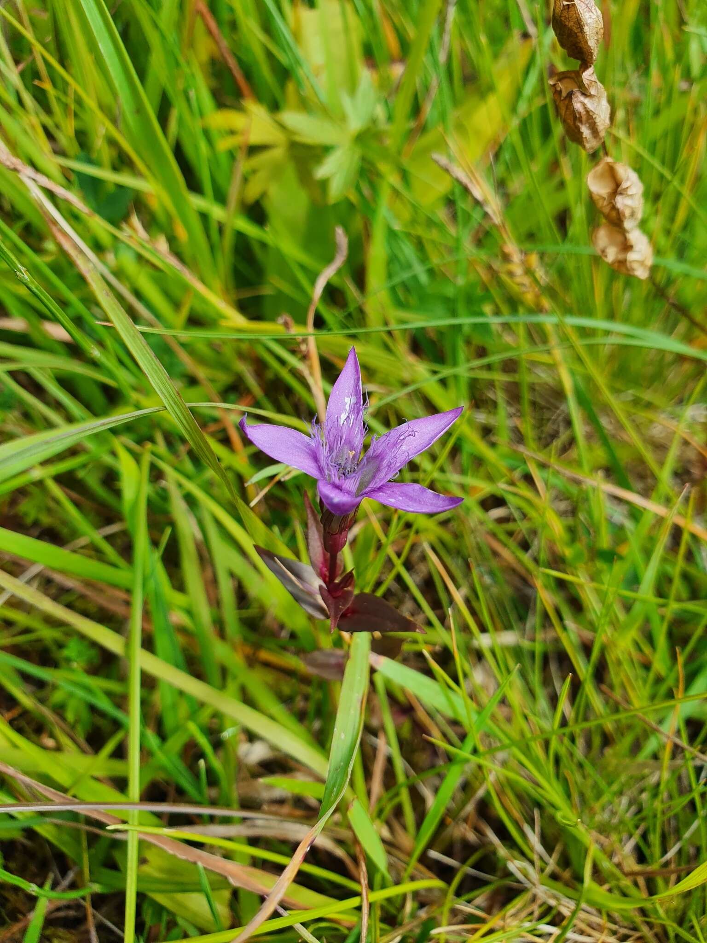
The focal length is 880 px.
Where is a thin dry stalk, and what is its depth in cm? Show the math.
Position in the image: (310, 319)
Edge pixels: (320, 421), (337, 226)
Span in the image = √((337 − 320)² + (421 − 226)²) = 196 px
True span ≈ 2.6 cm
Distance = focal length × true span / span in the image = 880 × 2.6 / 196 = 11.7 cm
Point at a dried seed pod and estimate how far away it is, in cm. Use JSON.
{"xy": [582, 107], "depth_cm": 9.8}
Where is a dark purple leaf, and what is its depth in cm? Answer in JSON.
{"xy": [374, 616], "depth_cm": 10.0}
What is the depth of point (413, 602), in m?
0.14
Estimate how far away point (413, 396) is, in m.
0.14
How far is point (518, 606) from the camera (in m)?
0.14
